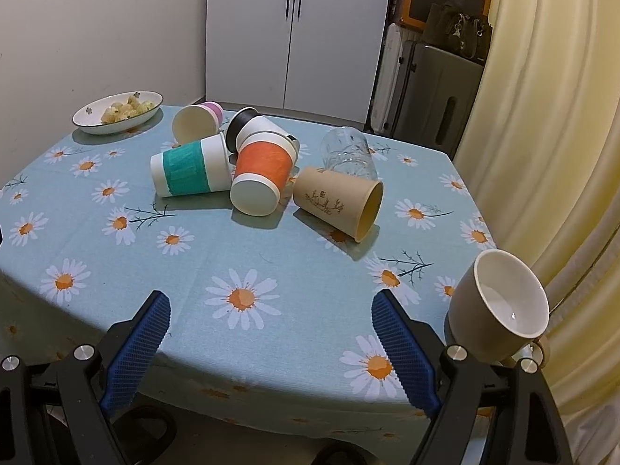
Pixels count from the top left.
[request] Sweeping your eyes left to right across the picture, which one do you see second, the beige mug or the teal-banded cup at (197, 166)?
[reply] The beige mug
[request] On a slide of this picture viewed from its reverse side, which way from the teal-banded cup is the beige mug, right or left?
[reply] Left
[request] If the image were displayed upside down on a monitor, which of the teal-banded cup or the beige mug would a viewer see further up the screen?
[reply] The beige mug
